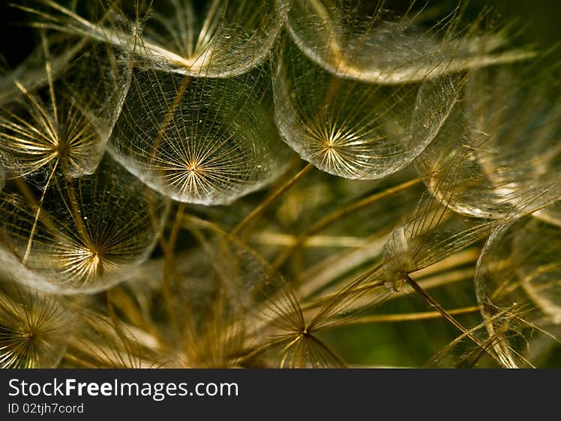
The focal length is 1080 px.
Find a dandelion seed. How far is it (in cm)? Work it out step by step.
Location: (199, 136)
Endpoints: (117, 124), (285, 148)
Size in the image = sqrt((285 - 117)^2 + (148 - 124)^2) = 170 px
True size ≈ 2.1 cm
Distance = focal length * true size / size in the image = 1080 * 2.1 / 170 = 13.3 cm
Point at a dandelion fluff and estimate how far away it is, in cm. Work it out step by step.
Location: (355, 118)
Endpoints: (276, 106), (438, 128)
Size in the image = sqrt((438 - 276)^2 + (128 - 106)^2) = 163 px
True size ≈ 2.1 cm
Distance = focal length * true size / size in the image = 1080 * 2.1 / 163 = 13.9 cm
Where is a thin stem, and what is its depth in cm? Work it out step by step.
Location: (340, 217)
Endpoints: (272, 263), (419, 178)
Size in the image = sqrt((419 - 272)^2 + (263 - 178)^2) = 170 px
True size ≈ 2.4 cm
Distance = focal length * true size / size in the image = 1080 * 2.4 / 170 = 15.2 cm
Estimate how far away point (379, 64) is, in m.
0.144
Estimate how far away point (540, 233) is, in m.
0.154
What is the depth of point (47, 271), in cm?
13.3
